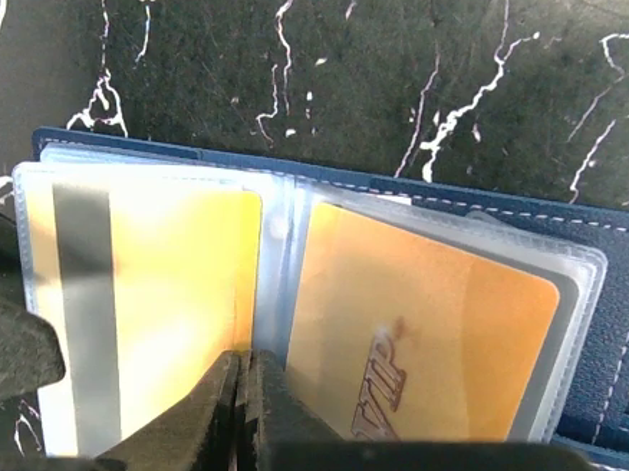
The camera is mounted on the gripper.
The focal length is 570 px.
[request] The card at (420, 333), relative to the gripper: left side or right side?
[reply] right
